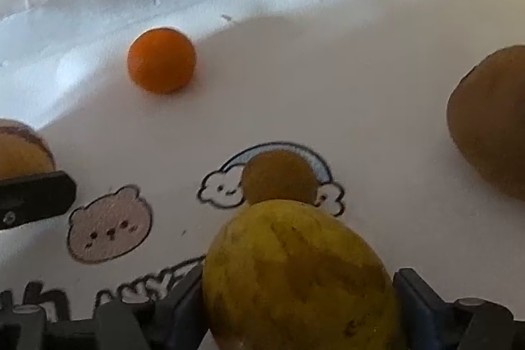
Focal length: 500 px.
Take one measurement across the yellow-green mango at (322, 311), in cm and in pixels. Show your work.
Real size ≈ 4.4 cm
Edge pixels: (214, 338), (395, 294)
Apparent size = √((395 − 214)² + (338 − 294)²) = 186 px
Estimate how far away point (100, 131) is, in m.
0.23
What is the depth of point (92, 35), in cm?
26.5
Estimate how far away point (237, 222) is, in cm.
12.3
